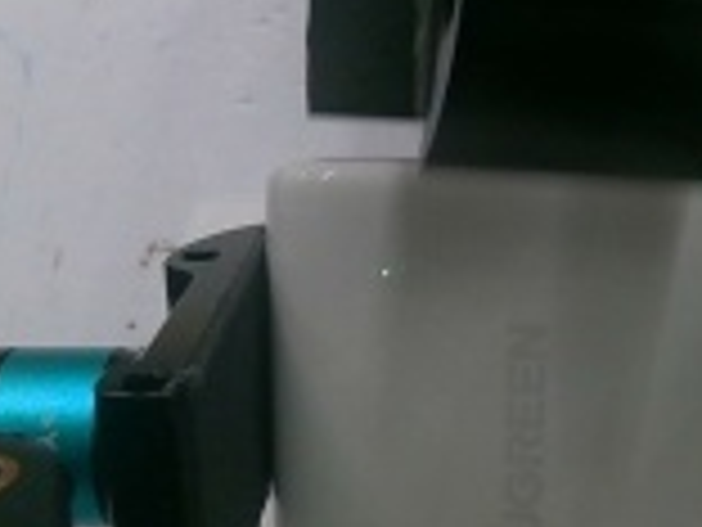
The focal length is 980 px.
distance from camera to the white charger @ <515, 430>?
0.087 m
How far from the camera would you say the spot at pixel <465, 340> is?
0.088 m
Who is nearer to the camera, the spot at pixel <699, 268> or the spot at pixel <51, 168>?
The spot at pixel <699, 268>
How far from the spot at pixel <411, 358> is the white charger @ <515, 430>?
0.011 m
